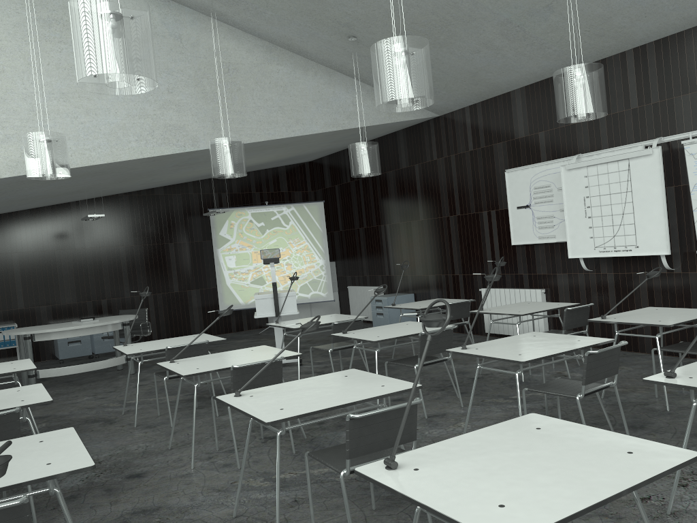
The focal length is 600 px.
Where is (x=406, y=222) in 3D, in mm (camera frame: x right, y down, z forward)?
(950, -639, 9856)

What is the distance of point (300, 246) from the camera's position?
10.7m

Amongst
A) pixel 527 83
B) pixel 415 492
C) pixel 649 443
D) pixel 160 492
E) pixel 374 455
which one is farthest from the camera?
pixel 527 83

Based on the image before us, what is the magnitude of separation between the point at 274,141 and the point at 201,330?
4.63 m

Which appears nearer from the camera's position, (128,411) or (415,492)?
(415,492)

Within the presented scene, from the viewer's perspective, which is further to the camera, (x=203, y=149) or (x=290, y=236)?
(x=290, y=236)

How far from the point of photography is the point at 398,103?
3671mm

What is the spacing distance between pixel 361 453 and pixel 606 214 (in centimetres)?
490

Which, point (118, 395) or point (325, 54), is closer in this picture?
point (118, 395)

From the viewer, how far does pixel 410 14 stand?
6.46 m

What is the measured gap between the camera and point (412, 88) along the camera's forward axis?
3533 millimetres

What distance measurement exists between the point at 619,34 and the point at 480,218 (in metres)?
2.98

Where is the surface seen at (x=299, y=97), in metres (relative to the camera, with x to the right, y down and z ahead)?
(-0.63, -2.10, 7.74)

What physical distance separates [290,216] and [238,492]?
7.69 meters

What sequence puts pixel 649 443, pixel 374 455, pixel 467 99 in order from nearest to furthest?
pixel 649 443 → pixel 374 455 → pixel 467 99

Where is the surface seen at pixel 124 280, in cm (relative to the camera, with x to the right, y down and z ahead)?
(-384, 32, 1034)

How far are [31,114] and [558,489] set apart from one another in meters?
6.15

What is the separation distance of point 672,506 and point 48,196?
27.0 feet

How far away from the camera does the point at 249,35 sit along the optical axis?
7.45m

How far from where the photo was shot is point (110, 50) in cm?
265

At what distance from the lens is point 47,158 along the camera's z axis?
5.15 m

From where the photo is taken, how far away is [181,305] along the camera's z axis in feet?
35.6

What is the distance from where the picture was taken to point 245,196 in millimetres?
11571
